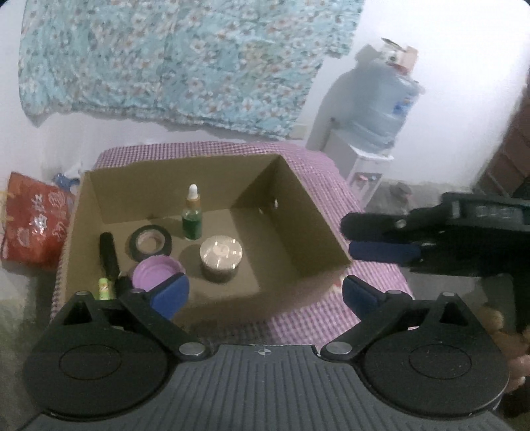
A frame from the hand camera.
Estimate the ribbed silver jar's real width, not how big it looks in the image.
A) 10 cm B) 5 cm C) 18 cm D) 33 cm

B

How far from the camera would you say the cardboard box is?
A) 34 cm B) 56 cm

A

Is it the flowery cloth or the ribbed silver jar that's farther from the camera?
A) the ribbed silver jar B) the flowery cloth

B

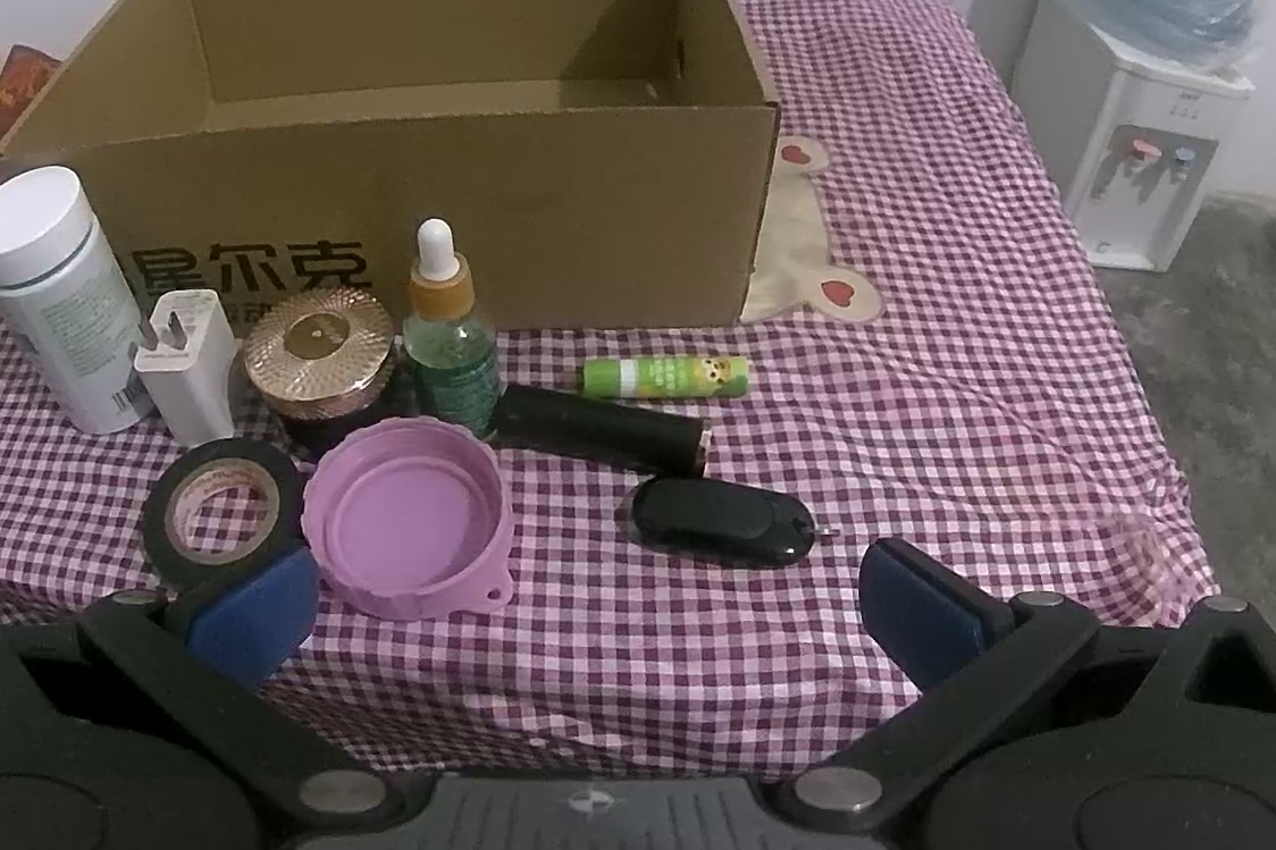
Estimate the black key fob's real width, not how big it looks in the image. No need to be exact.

3 cm

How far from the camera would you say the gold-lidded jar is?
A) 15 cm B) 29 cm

B

